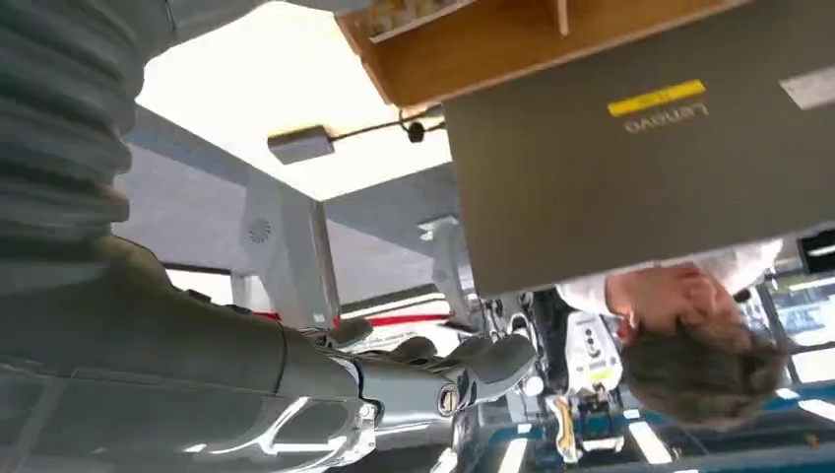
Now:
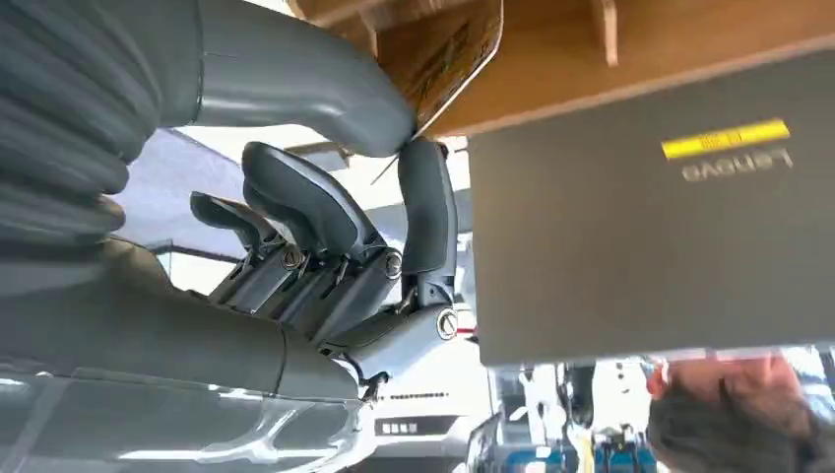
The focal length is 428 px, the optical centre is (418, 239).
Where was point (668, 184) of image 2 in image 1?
[614, 137]
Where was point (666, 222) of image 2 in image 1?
[615, 167]
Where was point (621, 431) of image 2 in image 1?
[595, 391]
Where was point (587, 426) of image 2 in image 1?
[563, 391]
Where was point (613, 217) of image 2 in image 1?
[573, 168]
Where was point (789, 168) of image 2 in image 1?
[706, 116]
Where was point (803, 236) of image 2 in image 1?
[720, 168]
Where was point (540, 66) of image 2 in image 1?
[510, 39]
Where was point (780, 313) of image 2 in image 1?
[706, 227]
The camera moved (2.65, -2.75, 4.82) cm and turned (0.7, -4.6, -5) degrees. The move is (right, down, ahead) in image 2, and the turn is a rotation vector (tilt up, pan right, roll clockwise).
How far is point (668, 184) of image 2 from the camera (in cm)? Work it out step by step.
In image 1: (614, 137)
Lens distortion: small
With the camera's turn undone = (614, 137) rotated by (-0.7, 4.6, 5) degrees = (665, 158)
Shift in y = 158 - 184 = -26 px
Pixels from centre = 158 - 239 = -81 px
Depth = (focal length × move down - pixels from centre × move ahead) / shift = (428 × (-2.75) - (-81) × 4.82) / (-26) = (-1177 - (-390.42)) / (-26) = -786.58 / (-26) = 30.3 cm
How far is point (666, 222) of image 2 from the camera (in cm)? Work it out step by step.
In image 1: (615, 167)
Lens distortion: small
With the camera's turn undone = (615, 167) rotated by (-0.7, 4.6, 5) degrees = (664, 189)
Shift in y = 189 - 222 = -33 px
Pixels from centre = 189 - 239 = -50 px
Depth = (focal length × move down - pixels from centre × move ahead) / shift = (428 × (-2.75) - (-50) × 4.82) / (-33) = (-1177 - (-241)) / (-33) = -936 / (-33) = 28.4 cm
